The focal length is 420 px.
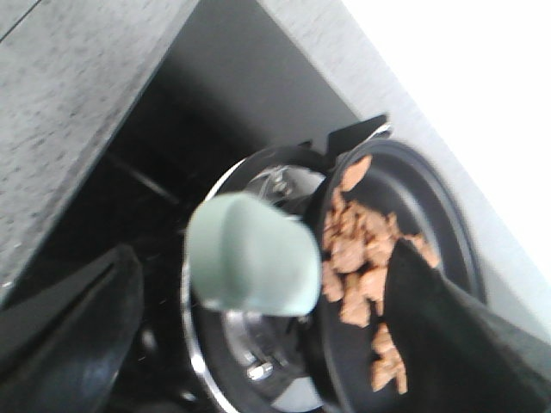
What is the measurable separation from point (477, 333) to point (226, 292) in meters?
0.052

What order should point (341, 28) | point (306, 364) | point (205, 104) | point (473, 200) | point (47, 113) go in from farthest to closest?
point (473, 200) → point (341, 28) → point (205, 104) → point (47, 113) → point (306, 364)

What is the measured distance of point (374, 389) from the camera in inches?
8.44

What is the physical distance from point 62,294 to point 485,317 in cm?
7.8

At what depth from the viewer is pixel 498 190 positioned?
56.4cm

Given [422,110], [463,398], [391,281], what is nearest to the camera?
[463,398]

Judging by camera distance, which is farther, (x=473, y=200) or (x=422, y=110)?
(x=473, y=200)

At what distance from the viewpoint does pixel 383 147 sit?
0.231 m

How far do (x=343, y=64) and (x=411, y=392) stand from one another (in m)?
0.327

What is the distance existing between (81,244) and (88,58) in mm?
93

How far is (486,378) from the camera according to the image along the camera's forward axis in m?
0.073

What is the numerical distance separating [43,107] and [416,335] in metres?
0.182

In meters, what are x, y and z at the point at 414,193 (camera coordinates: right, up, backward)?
(0.088, -0.004, -0.269)

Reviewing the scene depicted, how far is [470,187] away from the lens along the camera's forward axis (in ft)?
1.767

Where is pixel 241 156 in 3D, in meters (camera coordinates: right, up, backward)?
(-0.022, 0.020, -0.264)

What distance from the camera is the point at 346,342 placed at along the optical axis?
20.7 cm

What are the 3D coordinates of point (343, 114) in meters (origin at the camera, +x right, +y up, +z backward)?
(0.057, 0.062, -0.359)

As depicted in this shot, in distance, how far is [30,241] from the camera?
0.586ft

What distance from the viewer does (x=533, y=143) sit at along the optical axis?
1.574ft

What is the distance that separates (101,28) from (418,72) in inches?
13.10

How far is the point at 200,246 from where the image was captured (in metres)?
0.099

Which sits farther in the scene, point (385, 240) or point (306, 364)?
point (385, 240)

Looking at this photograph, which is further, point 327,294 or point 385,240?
point 385,240
